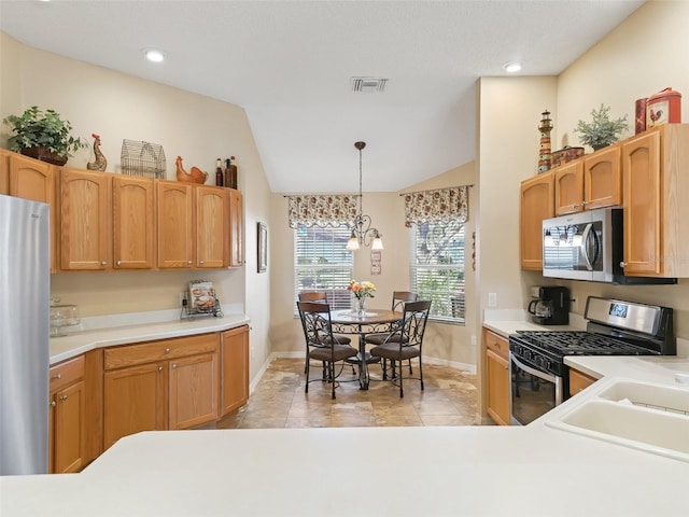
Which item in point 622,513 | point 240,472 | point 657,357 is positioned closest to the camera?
point 622,513

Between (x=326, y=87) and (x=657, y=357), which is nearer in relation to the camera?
(x=657, y=357)

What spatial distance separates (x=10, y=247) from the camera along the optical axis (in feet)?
5.82

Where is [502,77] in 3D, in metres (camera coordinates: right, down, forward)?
(1.31, -1.50, 3.22)

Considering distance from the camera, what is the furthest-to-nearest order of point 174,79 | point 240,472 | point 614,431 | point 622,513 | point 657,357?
1. point 174,79
2. point 657,357
3. point 614,431
4. point 240,472
5. point 622,513

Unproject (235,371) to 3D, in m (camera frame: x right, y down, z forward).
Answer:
(-0.94, 0.97, 3.35)

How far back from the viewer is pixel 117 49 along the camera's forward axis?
2812 millimetres

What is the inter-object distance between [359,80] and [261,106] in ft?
3.59

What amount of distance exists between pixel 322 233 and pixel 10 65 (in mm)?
3918

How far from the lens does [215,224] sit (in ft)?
11.3

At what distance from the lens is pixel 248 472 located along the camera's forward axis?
3.00 feet

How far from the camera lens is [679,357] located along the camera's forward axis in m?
2.10

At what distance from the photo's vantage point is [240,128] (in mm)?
3854

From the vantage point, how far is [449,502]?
0.78 m

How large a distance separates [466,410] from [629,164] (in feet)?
8.41

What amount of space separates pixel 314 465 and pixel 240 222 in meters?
3.09

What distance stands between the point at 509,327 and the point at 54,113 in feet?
11.8

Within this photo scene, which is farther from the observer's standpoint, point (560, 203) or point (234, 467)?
point (560, 203)

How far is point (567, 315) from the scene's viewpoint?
3055mm

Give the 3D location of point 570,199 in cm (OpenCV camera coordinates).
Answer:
(152, -40, 262)

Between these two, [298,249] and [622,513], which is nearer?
[622,513]

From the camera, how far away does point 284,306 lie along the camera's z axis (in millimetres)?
5809

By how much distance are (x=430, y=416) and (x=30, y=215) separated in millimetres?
3325
